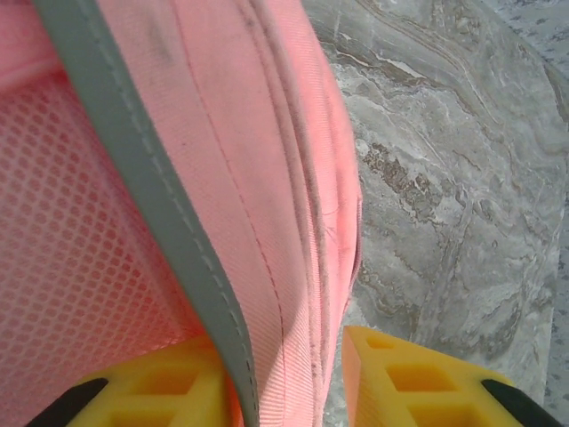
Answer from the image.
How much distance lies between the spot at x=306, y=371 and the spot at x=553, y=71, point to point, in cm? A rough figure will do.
63
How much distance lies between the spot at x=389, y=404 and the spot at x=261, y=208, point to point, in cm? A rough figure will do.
5
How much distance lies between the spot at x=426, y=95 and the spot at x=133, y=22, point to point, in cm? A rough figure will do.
33
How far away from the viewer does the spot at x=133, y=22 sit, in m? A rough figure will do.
0.06
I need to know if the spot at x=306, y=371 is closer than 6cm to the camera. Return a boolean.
False
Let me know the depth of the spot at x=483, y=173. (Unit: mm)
415
